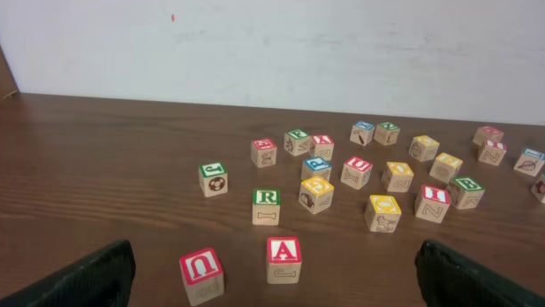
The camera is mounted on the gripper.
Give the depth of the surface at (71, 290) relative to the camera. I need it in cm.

7.0 centimeters

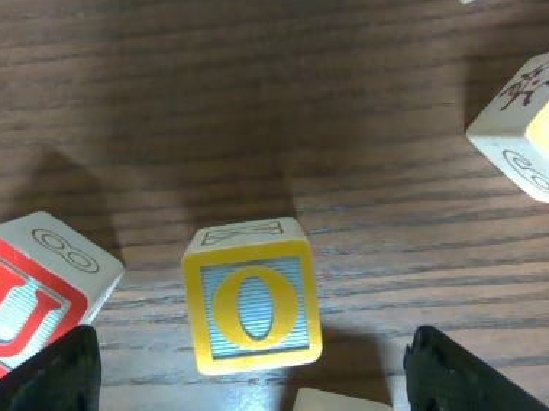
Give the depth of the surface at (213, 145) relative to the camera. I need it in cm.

13.2 centimeters

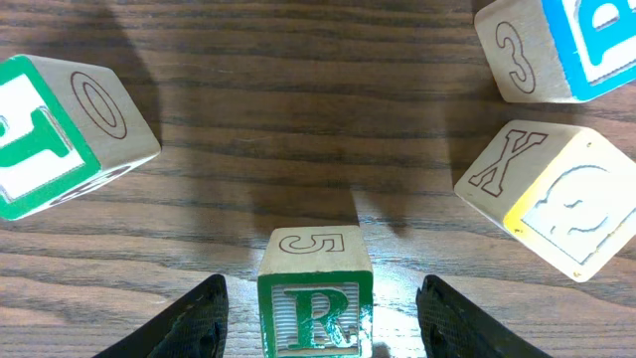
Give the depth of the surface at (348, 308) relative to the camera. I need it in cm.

8.4 centimeters

